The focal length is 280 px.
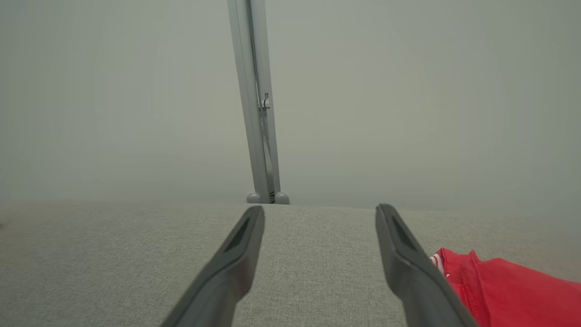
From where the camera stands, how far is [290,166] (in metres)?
0.735

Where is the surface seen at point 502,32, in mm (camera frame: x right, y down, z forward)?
(414, -259, 518)

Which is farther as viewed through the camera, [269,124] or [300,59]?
[269,124]

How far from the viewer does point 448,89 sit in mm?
577

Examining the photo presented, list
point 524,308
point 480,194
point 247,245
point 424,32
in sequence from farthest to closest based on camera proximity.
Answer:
1. point 480,194
2. point 424,32
3. point 524,308
4. point 247,245

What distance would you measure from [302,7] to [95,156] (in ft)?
2.285

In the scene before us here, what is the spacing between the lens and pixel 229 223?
0.406 meters

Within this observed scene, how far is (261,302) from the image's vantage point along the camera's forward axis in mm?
259

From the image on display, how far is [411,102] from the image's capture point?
23.79 inches

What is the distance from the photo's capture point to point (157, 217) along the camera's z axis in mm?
443

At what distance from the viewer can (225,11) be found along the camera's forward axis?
63.0 cm

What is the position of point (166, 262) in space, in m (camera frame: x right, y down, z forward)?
(-0.145, 0.115, 0.327)

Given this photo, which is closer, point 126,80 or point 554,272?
point 554,272

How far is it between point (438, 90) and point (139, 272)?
623 millimetres

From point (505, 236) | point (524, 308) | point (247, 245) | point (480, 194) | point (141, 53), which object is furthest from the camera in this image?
point (141, 53)

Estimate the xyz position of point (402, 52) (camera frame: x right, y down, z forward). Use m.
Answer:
(0.233, -0.231, 0.578)

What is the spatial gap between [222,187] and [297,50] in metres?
0.408

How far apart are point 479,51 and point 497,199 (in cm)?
34.8

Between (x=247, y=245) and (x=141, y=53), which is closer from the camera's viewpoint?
(x=247, y=245)

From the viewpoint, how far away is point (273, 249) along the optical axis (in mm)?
337

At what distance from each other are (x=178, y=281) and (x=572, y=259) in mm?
469

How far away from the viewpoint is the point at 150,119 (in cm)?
75.8

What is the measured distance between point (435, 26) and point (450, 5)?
0.042m
